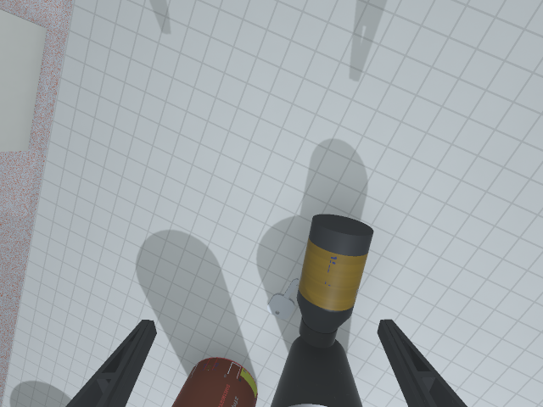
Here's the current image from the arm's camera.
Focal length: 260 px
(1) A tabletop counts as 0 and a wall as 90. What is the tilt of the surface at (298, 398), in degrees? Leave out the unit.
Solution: 82
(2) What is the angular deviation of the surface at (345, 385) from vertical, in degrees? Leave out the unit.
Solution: 9
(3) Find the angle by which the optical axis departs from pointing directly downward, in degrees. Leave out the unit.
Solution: 17
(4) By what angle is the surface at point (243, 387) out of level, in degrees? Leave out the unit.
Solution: 90
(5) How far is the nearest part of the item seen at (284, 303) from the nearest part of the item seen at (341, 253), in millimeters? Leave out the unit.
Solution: 8
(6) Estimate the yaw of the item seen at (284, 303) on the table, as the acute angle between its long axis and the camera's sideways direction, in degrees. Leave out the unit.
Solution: 63
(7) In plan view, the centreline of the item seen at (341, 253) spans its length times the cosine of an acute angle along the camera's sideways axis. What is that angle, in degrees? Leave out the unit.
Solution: 81
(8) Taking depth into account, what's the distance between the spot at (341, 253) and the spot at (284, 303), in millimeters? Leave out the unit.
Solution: 92
